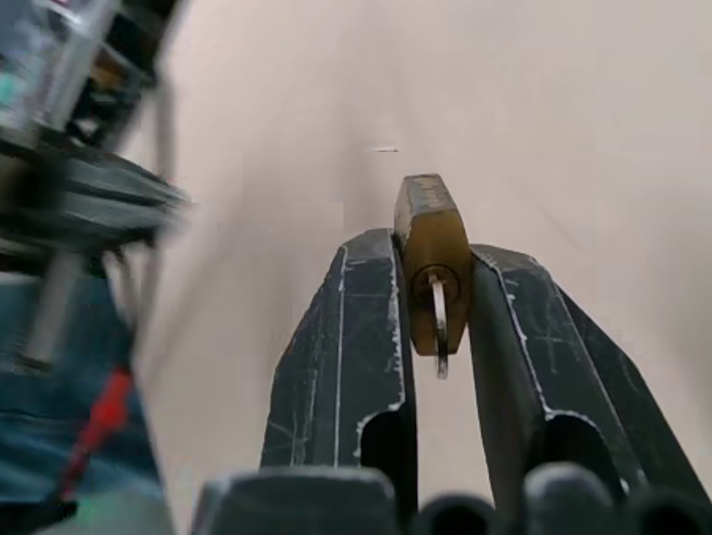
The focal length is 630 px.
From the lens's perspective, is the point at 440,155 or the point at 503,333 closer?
the point at 503,333

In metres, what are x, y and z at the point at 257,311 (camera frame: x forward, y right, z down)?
(0.304, -0.047, 0.020)

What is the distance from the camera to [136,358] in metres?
0.419

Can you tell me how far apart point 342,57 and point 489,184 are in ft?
0.511

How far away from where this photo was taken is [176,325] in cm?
37.8

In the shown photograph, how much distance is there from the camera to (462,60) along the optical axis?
0.239m

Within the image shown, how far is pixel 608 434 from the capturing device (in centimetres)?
6.2

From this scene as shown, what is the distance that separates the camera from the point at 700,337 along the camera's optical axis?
0.443ft

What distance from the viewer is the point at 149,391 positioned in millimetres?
378

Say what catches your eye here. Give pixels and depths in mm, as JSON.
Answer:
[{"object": "key", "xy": [440, 326], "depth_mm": 89}, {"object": "brass padlock", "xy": [431, 242], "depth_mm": 90}]

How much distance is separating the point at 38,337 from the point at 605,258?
18.7 cm

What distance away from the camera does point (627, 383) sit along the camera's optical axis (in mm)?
66

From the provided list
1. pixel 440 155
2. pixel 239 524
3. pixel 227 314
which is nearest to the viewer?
pixel 239 524

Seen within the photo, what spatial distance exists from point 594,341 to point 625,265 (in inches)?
3.68

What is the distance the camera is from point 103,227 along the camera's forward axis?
0.680ft

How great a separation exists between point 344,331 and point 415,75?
21.5 cm

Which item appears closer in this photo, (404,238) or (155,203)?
(404,238)

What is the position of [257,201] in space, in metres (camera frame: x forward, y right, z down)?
(0.347, -0.054, -0.037)
